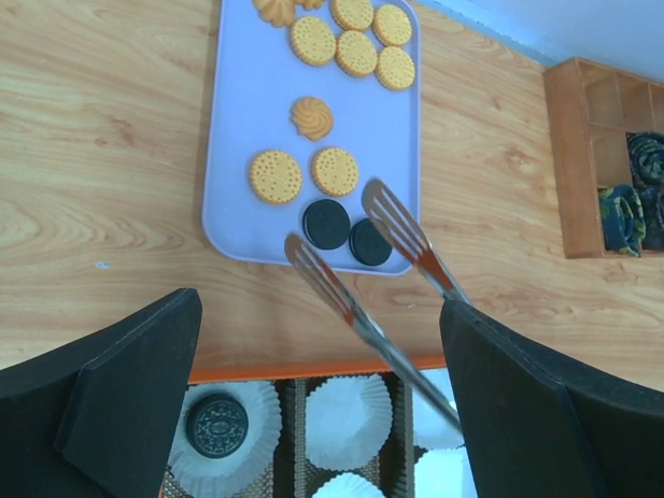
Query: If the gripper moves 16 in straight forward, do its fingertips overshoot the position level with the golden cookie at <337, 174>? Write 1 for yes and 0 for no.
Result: 1
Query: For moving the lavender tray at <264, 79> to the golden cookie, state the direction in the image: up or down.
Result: down
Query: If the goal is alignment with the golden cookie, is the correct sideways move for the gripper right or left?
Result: right
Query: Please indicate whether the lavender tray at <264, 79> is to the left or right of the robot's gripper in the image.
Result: left
